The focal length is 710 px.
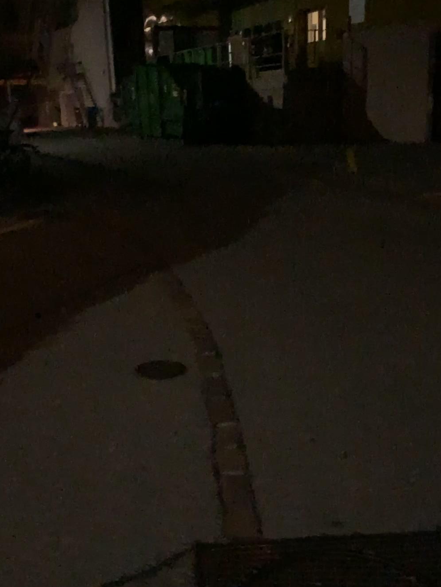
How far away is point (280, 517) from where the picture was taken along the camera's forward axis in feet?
8.17

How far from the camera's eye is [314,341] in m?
4.15

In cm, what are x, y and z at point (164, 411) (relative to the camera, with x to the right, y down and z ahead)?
(-26, 55, 332)

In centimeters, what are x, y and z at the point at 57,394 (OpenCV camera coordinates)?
(-79, 49, 347)

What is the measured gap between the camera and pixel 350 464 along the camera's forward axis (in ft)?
9.23

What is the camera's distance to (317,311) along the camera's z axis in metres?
4.68

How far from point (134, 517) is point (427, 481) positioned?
110 cm

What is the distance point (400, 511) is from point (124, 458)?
1.10 m

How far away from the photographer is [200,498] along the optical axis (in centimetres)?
262

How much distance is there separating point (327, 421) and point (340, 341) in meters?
1.02

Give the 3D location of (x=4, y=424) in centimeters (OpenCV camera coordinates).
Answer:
(-95, 58, 316)

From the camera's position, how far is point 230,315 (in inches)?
184

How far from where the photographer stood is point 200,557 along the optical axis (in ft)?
7.45

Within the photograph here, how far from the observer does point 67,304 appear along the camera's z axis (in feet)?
16.1

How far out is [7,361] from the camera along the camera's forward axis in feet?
12.8
